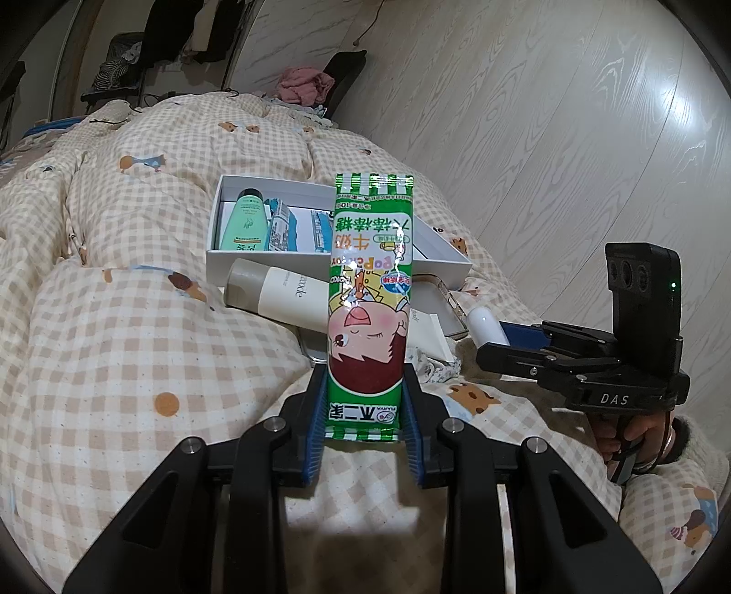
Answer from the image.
Of the green tube near x=242, y=224 and the green candy packet near x=369, y=293, the one with the larger depth is the green tube.
Between point x=427, y=326 and point x=414, y=98, the object deeper in the scene is point x=414, y=98.
Between point x=453, y=281 and point x=530, y=335, the one that lies farther from the camera is point x=453, y=281.
The actual distance between the green tube near x=242, y=224 and the green candy packet near x=369, y=293 is close to 20 centimetres.
